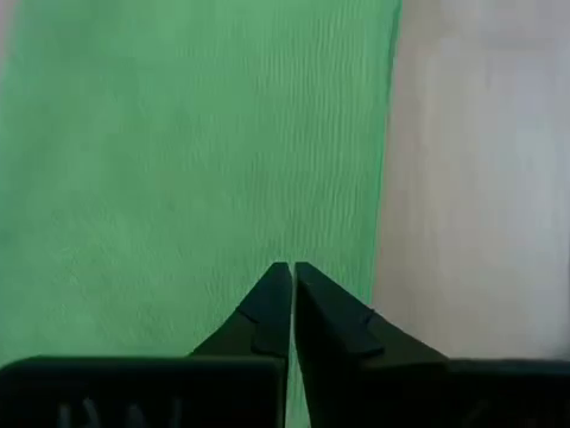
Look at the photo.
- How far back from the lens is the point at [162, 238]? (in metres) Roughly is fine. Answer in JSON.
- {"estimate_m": 0.15}
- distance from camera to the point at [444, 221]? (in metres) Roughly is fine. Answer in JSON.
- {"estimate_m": 0.15}
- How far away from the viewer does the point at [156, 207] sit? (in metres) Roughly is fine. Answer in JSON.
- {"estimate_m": 0.15}
